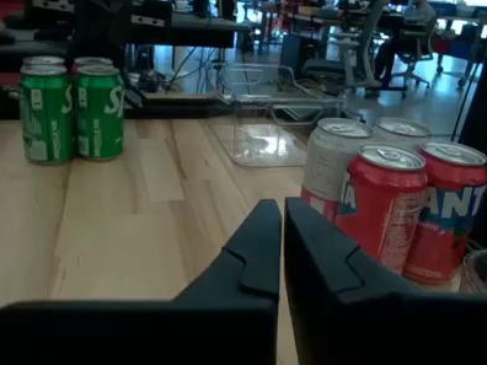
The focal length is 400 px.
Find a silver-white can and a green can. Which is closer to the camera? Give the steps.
Silver-white can: pixel (402, 132), depth: about 39.7 cm
Green can: pixel (44, 87), depth: about 48.8 cm
Depths: 39.7 < 48.8
Closer: silver-white can
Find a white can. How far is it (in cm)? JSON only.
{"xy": [340, 135], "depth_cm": 37.2}
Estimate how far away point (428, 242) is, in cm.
34.7
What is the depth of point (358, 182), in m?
0.324
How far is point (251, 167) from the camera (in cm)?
58.0
